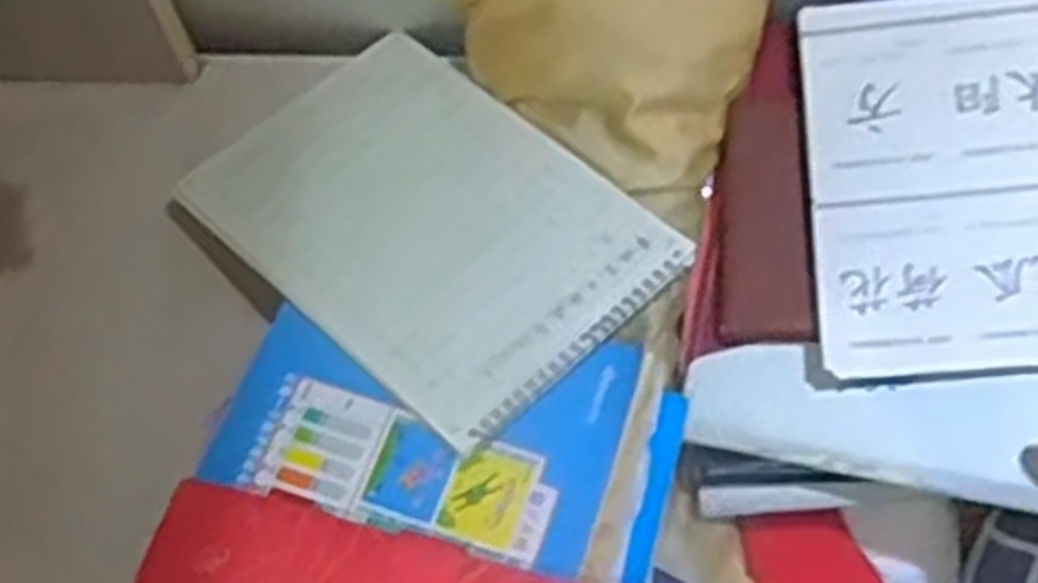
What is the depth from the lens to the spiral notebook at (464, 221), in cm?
74.0
